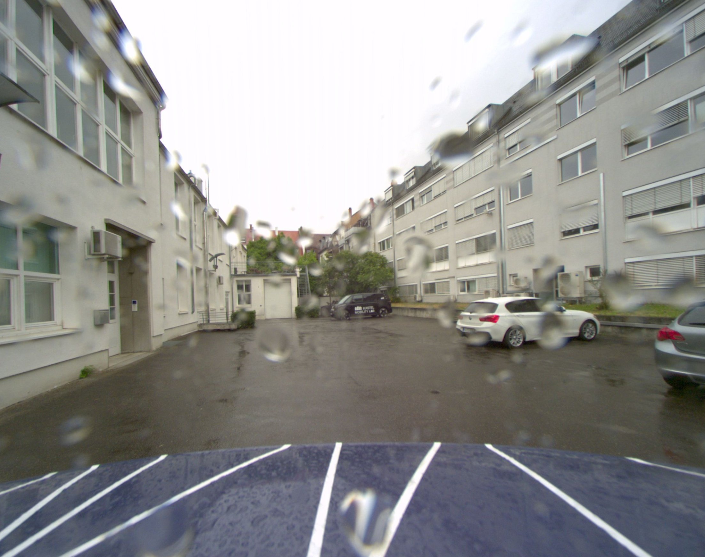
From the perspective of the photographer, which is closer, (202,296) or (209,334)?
(209,334)

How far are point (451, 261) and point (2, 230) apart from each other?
25.5 metres

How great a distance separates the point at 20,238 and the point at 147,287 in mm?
3924

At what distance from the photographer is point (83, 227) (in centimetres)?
603

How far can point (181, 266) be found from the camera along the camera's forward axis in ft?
45.4

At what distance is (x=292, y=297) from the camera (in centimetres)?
2674

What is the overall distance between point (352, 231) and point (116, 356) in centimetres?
3675

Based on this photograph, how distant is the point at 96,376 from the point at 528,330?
35.5 feet

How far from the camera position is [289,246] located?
57.5m

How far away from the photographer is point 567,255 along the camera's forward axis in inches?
651

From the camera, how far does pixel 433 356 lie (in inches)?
313

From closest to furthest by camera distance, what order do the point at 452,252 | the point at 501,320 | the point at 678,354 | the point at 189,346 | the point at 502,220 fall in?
the point at 678,354
the point at 501,320
the point at 189,346
the point at 502,220
the point at 452,252

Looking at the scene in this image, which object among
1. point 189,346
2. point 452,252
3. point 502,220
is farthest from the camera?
point 452,252

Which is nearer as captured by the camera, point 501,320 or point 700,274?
point 501,320

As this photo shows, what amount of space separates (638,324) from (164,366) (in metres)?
13.7

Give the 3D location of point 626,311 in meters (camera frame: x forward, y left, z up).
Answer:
(10.75, -9.71, -1.20)

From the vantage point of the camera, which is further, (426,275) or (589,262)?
(426,275)

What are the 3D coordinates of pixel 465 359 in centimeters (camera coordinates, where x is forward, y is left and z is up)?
(769, -298, -214)

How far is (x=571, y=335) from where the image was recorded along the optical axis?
867cm

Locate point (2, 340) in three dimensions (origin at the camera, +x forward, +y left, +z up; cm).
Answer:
(445, 572, -101)

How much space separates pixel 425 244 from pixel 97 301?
2685 cm

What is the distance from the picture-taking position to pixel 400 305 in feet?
85.2

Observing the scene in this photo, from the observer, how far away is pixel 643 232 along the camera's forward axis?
1365 cm
